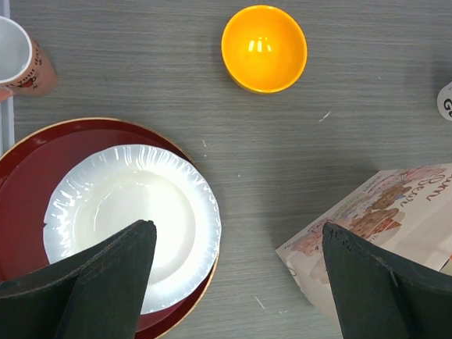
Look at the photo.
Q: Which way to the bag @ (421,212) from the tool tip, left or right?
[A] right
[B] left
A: A
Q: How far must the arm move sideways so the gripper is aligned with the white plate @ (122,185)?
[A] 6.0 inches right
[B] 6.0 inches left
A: B
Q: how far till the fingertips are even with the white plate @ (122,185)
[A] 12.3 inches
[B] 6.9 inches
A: B
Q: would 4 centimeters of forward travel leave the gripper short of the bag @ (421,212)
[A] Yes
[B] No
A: A
